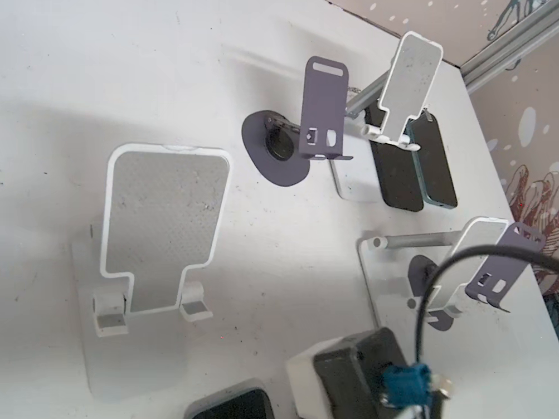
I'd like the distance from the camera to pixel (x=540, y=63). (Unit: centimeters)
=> 77cm
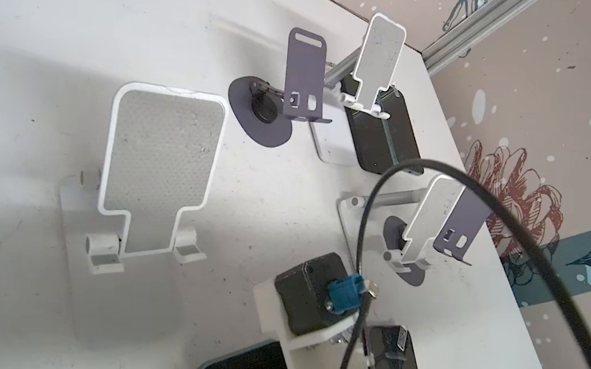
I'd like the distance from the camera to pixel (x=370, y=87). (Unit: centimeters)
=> 46cm
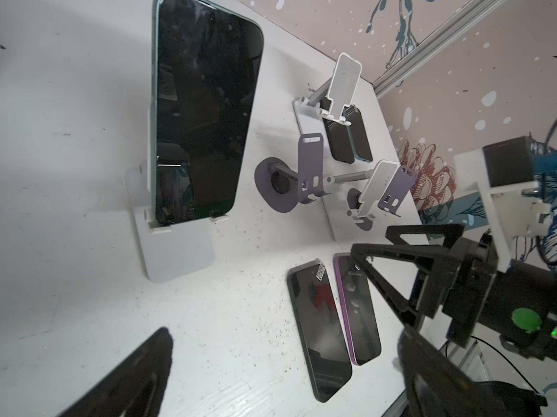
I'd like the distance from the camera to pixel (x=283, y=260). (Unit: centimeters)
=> 33cm
